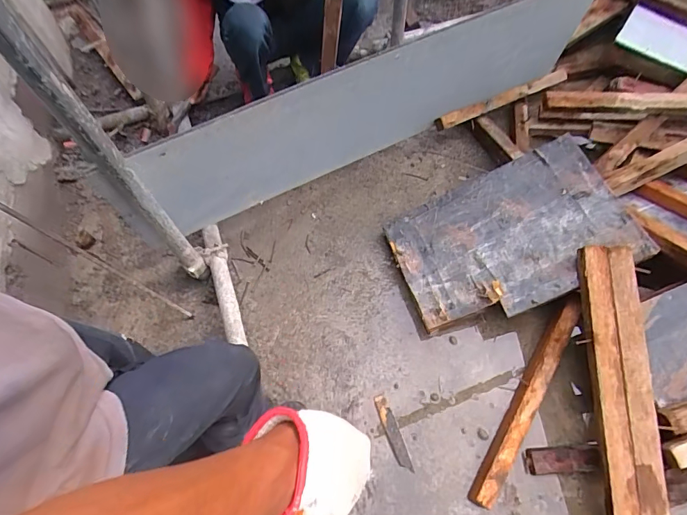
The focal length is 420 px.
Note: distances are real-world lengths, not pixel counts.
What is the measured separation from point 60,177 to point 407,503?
1436mm

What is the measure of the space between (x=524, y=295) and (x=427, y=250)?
0.286 m

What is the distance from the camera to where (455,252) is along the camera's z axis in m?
1.203

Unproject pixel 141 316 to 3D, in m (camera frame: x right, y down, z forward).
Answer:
(-0.593, 0.172, 1.248)

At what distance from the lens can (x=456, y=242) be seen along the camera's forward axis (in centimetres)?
121.1

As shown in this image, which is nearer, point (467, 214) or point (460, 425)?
point (460, 425)

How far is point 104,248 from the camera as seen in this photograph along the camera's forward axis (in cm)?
132.5

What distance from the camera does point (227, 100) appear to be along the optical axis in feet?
5.070

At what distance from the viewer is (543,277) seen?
1.100 metres

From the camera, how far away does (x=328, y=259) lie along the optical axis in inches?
52.07

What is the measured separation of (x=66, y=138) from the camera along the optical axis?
1.444m

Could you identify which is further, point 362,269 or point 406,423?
point 362,269

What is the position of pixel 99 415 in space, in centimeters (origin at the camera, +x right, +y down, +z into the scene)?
(-26.6, 17.3, 46.4)

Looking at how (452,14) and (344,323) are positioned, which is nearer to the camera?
(344,323)

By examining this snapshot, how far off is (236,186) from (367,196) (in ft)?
1.547

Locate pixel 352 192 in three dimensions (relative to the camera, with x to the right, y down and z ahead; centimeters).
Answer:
(3.0, -21.6, 141.4)

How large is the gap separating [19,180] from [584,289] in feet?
5.001

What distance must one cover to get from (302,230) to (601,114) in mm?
979

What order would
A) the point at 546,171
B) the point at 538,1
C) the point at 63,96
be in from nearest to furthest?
1. the point at 63,96
2. the point at 538,1
3. the point at 546,171

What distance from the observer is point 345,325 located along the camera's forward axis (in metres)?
1.221

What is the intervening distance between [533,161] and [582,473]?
797 mm

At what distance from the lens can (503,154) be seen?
1.356 m

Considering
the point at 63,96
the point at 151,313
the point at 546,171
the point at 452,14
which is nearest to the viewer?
the point at 63,96
